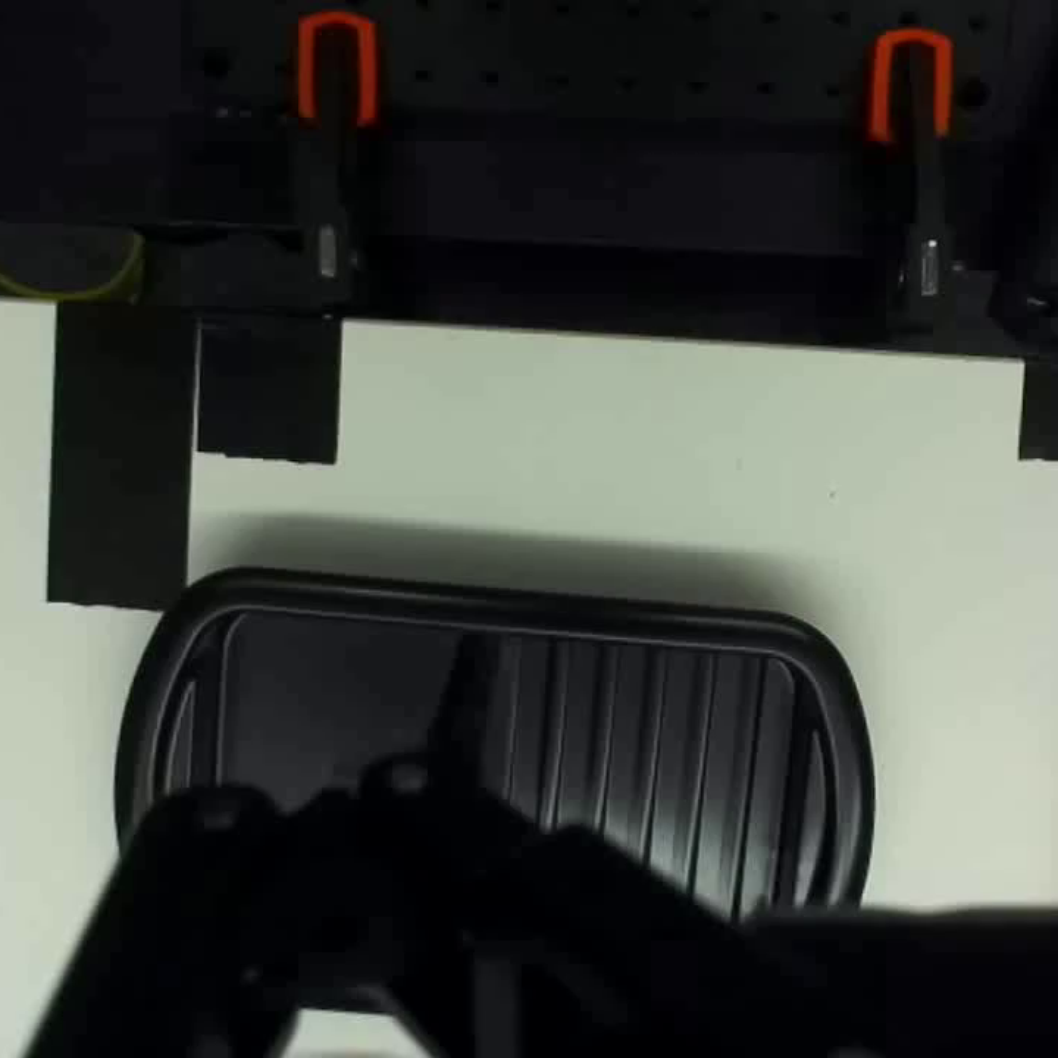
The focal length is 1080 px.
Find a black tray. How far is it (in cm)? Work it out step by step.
Position in the image: (656, 722)
Endpoints: (133, 688), (870, 780)
Size in the image = sqrt((870 - 133)^2 + (780 - 688)^2) = 743 px
Real size ≈ 25.2 cm
Depth = focal length * real size / size in the image = 1080 * 25.2 / 743 = 36.6 cm
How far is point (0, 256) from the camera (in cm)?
108.3
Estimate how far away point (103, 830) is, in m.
0.40
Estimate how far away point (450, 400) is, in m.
0.38
